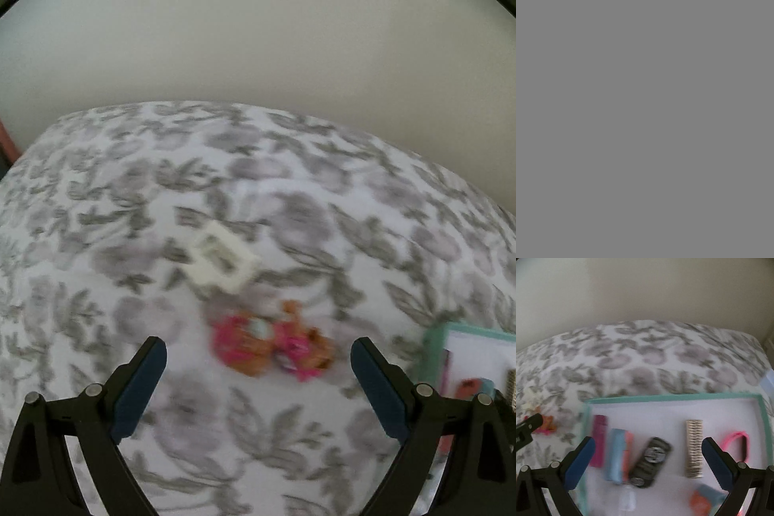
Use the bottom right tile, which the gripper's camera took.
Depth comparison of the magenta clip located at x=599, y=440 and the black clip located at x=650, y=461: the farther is the magenta clip.
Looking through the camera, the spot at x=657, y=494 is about thirteen centimetres away.
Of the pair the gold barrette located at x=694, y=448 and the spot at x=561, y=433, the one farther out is the spot at x=561, y=433.
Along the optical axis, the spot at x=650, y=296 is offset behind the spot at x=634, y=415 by ten centimetres.
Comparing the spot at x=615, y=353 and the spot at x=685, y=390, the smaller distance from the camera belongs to the spot at x=685, y=390.
